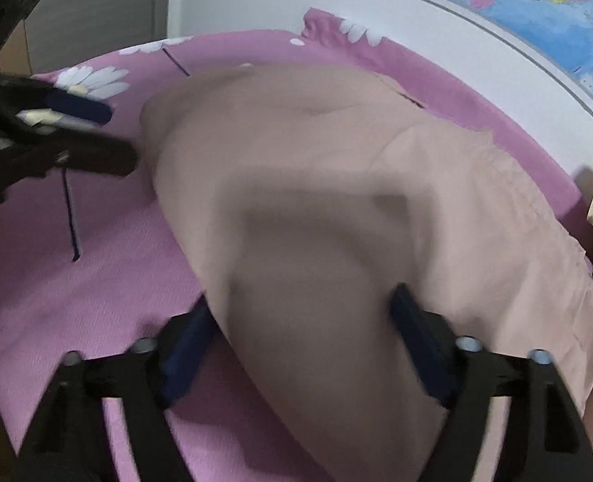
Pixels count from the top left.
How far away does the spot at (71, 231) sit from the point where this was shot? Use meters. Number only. 0.12
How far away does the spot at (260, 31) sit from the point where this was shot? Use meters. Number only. 0.38
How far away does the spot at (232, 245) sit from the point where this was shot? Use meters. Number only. 0.11
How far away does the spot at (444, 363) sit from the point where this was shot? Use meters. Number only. 0.07
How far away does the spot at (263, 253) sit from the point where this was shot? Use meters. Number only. 0.11
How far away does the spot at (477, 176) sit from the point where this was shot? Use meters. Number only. 0.16
